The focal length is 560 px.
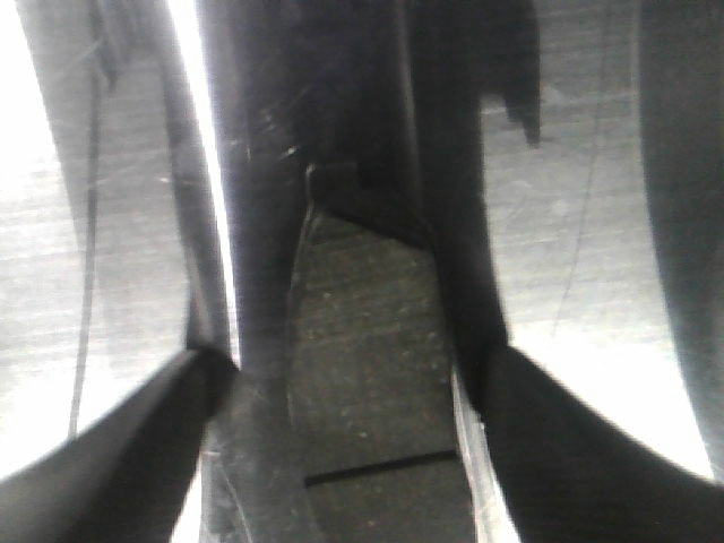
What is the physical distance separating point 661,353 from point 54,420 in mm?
142

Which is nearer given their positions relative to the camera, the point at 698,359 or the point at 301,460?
the point at 301,460

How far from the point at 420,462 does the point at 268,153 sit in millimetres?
70

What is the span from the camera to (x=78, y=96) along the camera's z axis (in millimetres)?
112

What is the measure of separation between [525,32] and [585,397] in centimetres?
8.2

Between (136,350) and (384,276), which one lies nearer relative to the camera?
(384,276)

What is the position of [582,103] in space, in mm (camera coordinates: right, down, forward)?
(47, -29, 113)

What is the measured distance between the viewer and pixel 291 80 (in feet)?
0.36

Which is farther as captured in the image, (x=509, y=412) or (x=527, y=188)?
(x=527, y=188)

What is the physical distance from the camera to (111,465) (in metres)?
0.08

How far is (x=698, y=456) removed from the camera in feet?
0.44

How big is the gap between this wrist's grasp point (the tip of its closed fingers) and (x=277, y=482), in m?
0.03

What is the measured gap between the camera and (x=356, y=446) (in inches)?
4.13

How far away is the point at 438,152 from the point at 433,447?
0.06m

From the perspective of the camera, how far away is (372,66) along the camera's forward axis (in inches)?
4.30

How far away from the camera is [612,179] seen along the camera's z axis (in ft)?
0.39

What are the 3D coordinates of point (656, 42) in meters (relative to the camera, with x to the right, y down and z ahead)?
(0.060, -0.040, 0.109)

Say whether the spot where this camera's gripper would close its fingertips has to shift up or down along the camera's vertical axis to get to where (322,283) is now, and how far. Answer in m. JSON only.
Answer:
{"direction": "up", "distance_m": 0.024}

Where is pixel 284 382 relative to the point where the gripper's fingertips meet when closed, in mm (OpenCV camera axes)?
(-14, -1, 1)

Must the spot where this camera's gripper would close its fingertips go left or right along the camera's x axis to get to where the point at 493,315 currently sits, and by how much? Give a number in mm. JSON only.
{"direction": "right", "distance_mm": 32}

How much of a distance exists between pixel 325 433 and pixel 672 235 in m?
0.09

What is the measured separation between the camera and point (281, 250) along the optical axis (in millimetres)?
118

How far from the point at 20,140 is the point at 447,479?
10.8 centimetres

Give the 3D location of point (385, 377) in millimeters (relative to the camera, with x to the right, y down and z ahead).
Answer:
(7, 24, 104)

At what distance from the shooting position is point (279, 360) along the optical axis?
12.4cm
